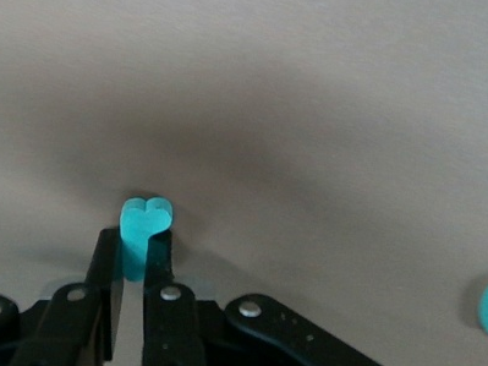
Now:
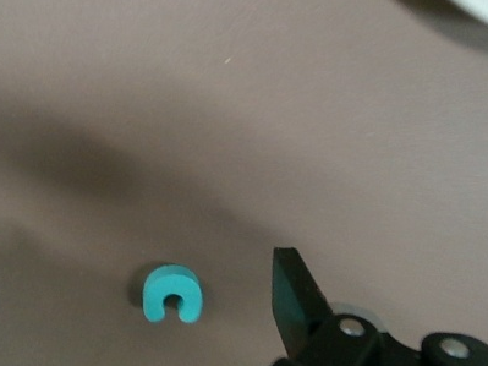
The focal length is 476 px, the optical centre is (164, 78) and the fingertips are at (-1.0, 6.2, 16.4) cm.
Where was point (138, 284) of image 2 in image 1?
[472, 303]
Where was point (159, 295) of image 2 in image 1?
out of view
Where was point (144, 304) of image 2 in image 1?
out of view
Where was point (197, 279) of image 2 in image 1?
out of view
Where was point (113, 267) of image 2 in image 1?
[430, 283]
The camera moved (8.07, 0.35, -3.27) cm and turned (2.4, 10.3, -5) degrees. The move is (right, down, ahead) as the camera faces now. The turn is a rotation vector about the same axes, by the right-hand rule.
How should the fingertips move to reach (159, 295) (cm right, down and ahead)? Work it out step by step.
Same point in image 1: out of view, so can't triangulate
Estimated depth ~ 19.2 cm
Right of the camera = (x - centre x) * depth / focal length = (159 - 164) * 19.2 / 476 = -0.2 cm
Down from the camera = (y - centre y) * depth / focal length = (295 - 78) * 19.2 / 476 = 8.8 cm
Offset = (right, down, depth) - fingertips = (-0.2, 8.8, 19.2) - (-1.0, 6.2, 16.4) = (0.8, 2.6, 2.8) cm
Between the fingers? no
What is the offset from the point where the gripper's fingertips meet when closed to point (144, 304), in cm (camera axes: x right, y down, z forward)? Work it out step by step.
Same point in image 1: out of view, so can't triangulate
Estimated depth ~ 19.2 cm
Right of the camera = (x - centre x) * depth / focal length = (144 - 164) * 19.2 / 476 = -0.8 cm
Down from the camera = (y - centre y) * depth / focal length = (304 - 78) * 19.2 / 476 = 9.1 cm
Offset = (right, down, depth) - fingertips = (-0.8, 9.1, 19.2) - (-1.0, 6.2, 16.4) = (0.2, 2.9, 2.8) cm
Between the fingers? no
